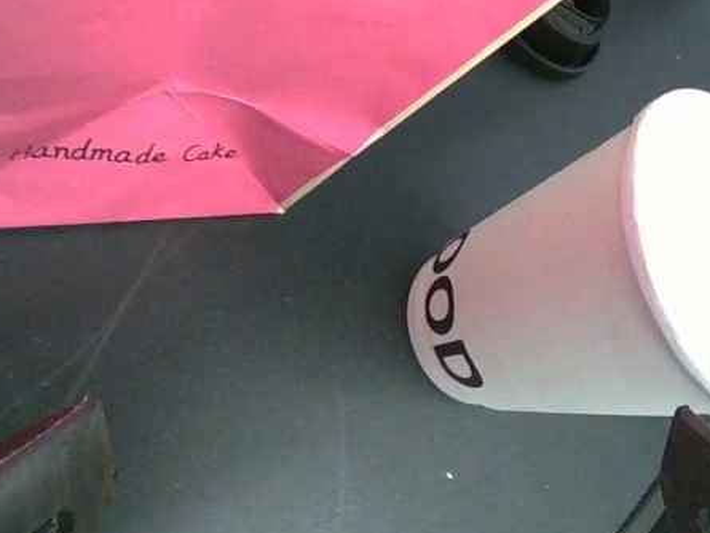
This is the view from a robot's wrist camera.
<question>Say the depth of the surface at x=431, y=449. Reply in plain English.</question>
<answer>The camera is 220 millimetres from the surface at x=431, y=449.</answer>
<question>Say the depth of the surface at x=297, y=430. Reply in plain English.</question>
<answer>The camera is 198 millimetres from the surface at x=297, y=430.</answer>
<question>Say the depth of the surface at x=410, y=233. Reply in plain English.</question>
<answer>The camera is 240 millimetres from the surface at x=410, y=233.</answer>
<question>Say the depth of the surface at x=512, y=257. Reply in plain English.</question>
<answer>The camera is 175 millimetres from the surface at x=512, y=257.</answer>
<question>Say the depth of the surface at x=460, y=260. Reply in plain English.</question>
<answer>The camera is 201 millimetres from the surface at x=460, y=260.</answer>
